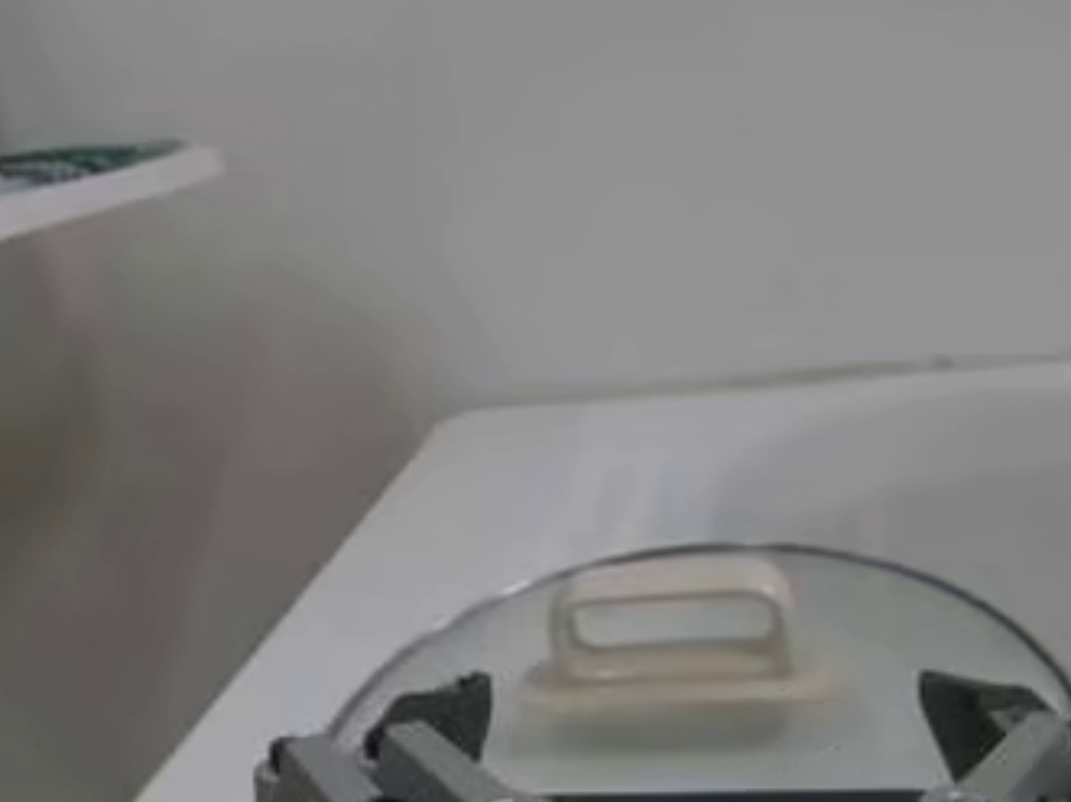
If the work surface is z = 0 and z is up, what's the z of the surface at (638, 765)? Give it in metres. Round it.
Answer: 0.00 m
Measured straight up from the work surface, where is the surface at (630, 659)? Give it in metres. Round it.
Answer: 0.04 m
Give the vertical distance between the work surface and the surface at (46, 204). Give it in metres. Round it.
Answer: 0.21 m
